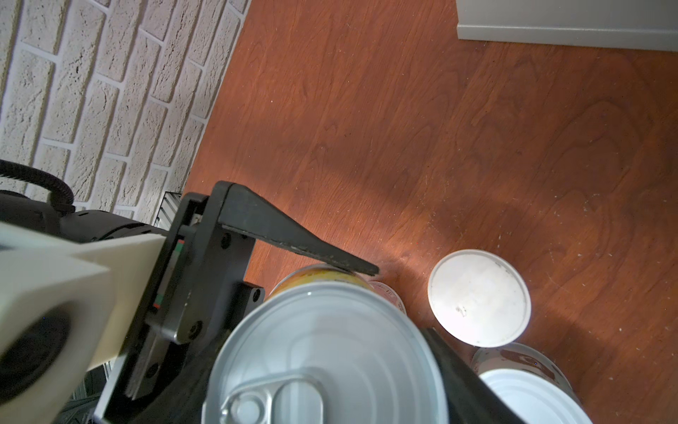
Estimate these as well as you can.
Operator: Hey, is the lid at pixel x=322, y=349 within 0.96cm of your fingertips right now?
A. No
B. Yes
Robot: A
